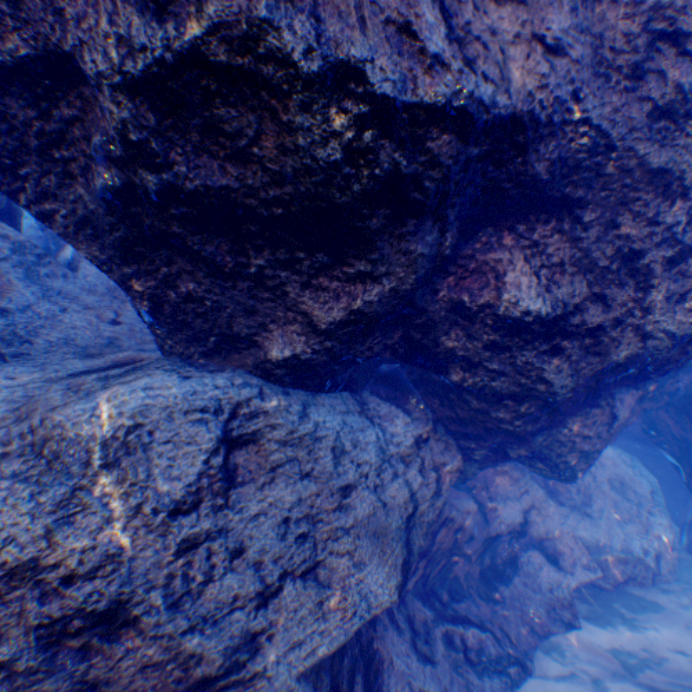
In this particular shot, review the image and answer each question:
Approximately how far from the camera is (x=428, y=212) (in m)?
2.96

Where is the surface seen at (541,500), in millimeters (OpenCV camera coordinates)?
(3284, 2549, 7512)

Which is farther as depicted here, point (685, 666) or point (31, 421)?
point (685, 666)

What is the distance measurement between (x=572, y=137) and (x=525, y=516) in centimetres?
607

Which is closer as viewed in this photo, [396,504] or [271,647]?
[271,647]

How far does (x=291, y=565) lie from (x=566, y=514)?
5894 millimetres

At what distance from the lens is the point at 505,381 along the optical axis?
4153mm

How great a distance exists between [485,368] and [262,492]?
2211mm

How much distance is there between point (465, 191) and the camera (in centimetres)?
319

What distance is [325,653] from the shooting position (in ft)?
12.4

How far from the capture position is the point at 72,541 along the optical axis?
9.34ft

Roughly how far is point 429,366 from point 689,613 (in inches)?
243

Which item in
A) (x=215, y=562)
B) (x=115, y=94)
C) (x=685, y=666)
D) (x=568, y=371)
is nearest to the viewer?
(x=115, y=94)

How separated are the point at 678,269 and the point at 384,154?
9.88ft

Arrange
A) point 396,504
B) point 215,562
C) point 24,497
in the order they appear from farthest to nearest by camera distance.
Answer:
point 396,504
point 215,562
point 24,497

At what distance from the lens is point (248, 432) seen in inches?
141

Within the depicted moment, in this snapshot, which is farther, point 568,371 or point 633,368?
point 633,368

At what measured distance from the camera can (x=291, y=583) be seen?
3.64 m

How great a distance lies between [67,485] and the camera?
2946mm

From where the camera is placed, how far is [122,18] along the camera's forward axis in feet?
6.55

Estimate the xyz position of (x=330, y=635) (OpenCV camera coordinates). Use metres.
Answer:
(-0.12, 2.30, 3.73)

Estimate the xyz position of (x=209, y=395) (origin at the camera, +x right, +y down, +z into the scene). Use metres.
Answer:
(-1.02, 0.36, 3.40)

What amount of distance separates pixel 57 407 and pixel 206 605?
5.61ft
